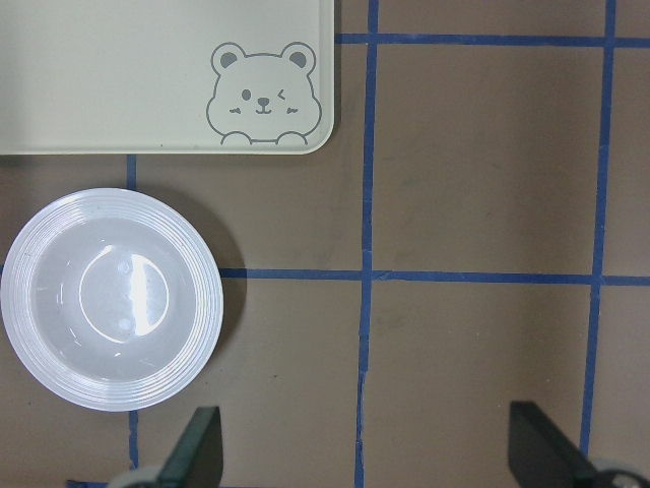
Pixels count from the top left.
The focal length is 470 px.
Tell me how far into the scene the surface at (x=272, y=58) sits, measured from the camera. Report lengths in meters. 0.473
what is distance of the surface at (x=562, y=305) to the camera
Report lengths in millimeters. 494
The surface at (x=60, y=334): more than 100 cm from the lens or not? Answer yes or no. No.
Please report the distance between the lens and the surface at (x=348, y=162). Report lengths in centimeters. 48.3
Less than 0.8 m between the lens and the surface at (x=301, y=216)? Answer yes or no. Yes.
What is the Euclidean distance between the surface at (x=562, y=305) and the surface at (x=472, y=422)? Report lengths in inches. 6.1
